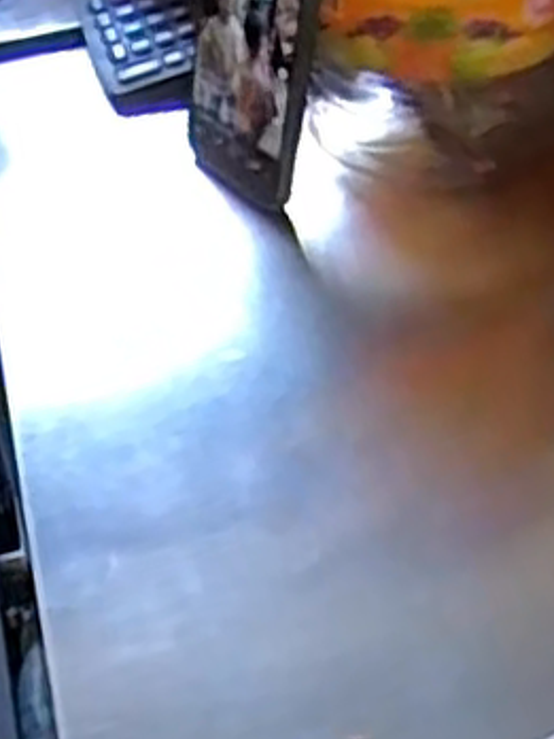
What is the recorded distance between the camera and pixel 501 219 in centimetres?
72.6

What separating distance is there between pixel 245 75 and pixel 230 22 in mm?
26

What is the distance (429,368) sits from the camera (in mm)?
768

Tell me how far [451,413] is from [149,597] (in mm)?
310

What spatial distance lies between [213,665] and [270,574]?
1.70 inches

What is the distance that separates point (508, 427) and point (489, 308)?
0.226 feet

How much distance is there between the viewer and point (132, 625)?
0.50m

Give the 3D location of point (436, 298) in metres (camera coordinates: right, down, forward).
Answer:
(0.088, -0.040, 0.749)

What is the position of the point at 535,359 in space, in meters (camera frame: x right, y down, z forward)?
(0.144, -0.006, 0.760)

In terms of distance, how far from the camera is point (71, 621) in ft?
1.65

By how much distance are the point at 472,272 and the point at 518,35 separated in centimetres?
17.9

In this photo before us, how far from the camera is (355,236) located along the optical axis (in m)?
0.72

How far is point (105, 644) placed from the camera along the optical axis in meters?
0.49

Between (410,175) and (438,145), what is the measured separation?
0.116ft

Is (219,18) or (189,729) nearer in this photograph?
(189,729)

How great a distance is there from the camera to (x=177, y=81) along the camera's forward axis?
70.3 cm

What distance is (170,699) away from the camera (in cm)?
47.8

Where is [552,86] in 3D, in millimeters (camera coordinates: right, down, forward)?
(140, -143, 674)

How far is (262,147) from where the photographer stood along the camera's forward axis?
633 millimetres
